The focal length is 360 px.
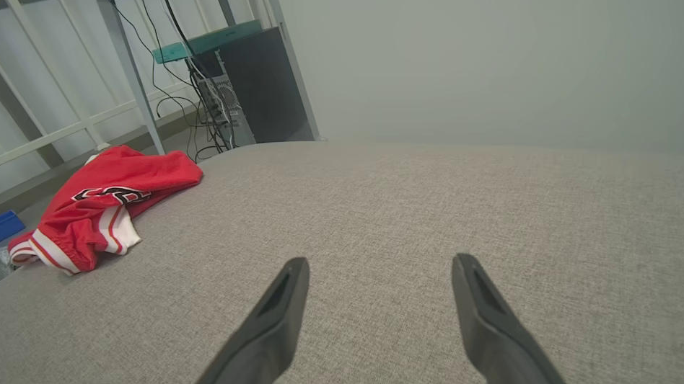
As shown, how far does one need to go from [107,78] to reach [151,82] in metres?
0.323

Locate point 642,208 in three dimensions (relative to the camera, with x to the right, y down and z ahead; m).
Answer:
(0.199, 0.011, 0.216)

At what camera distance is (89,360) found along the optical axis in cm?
24.8

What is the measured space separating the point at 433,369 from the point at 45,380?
0.870 feet

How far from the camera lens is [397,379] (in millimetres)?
161

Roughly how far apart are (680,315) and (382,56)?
0.583 m

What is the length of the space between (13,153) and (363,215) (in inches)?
80.61

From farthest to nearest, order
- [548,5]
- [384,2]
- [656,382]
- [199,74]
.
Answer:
[199,74]
[384,2]
[548,5]
[656,382]

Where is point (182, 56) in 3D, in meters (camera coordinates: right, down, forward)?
(-0.462, -0.395, 1.089)

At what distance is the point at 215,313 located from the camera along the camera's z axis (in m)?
0.242

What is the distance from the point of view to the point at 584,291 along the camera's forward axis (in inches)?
6.76

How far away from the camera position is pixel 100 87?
1842 mm

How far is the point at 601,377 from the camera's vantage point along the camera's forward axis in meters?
0.134

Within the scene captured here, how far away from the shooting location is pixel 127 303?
0.285 meters

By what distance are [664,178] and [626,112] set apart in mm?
319

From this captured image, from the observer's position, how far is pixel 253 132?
124.5 cm

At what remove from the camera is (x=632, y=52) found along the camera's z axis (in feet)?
1.471

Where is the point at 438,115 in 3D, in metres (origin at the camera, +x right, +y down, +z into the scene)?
(0.176, -0.140, 0.644)

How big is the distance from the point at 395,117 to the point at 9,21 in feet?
6.130

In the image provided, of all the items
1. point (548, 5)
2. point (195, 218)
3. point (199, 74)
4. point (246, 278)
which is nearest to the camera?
point (246, 278)

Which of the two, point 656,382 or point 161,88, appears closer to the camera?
point 656,382

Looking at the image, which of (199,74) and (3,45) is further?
(3,45)

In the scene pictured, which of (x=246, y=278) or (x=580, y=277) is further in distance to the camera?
(x=246, y=278)
